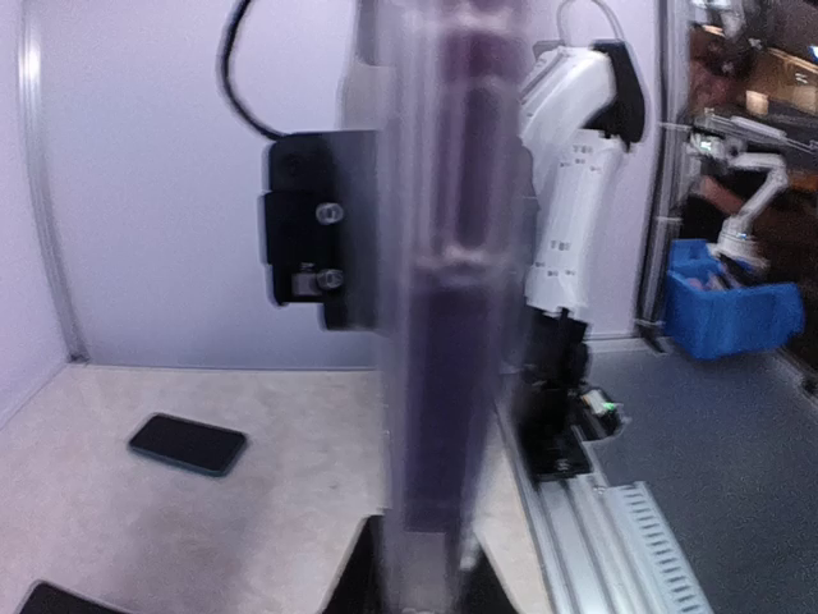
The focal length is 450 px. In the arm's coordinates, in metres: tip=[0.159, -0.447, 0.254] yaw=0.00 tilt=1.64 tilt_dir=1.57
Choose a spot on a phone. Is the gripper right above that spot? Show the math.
Phone: at (202, 448)
Going straight down, the gripper lands: below the picture
Gap right in the picture: about -0.240 m
Gap up in the picture: about 0.298 m
Picture right, in the arm's axes = (cos(yaw), sin(yaw)) = (cos(0.00), sin(0.00)) = (1.000, 0.000)
Picture up, in the arm's axes = (-sin(yaw), cos(yaw)) = (0.000, 1.000)
Move = gap right * picture right + gap up * picture up = -0.240 * (1.000, 0.000) + 0.298 * (0.000, 1.000) = (-0.240, 0.298) m
Goal = tip + move = (0.159, -0.447) + (-0.240, 0.298) = (-0.081, -0.149) m
Distance to move = sqrt((-0.240)^2 + 0.298^2) = 0.383 m
Lined up (within 0.02 m)? 0.383 >= 0.02, so no
